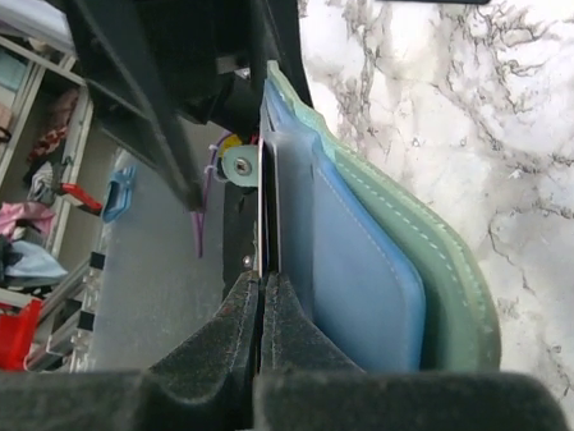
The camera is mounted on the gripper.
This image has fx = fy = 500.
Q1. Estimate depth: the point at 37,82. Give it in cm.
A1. 258.0

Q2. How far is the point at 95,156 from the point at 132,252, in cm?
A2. 203.2

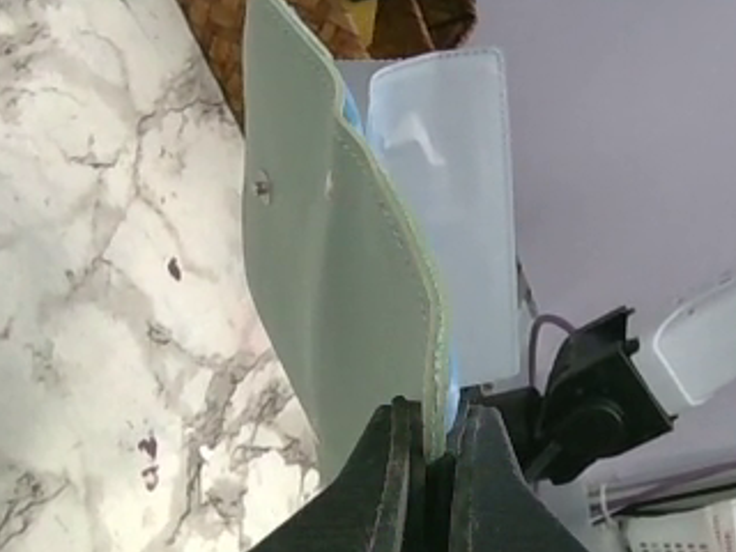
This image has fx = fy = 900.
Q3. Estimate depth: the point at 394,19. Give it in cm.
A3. 52.8

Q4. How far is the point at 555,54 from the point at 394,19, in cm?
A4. 29.4

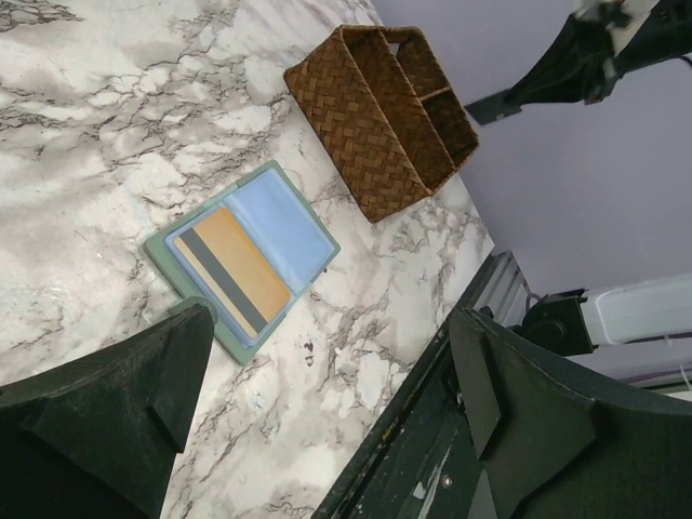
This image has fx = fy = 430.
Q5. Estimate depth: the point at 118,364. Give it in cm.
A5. 9.2

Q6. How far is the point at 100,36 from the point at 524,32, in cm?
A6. 61.1

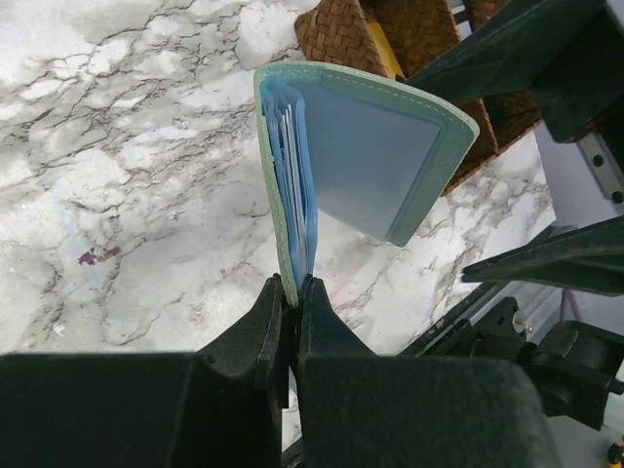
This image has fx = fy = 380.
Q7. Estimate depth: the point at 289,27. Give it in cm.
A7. 33.6

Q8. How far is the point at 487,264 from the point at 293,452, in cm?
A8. 26.0

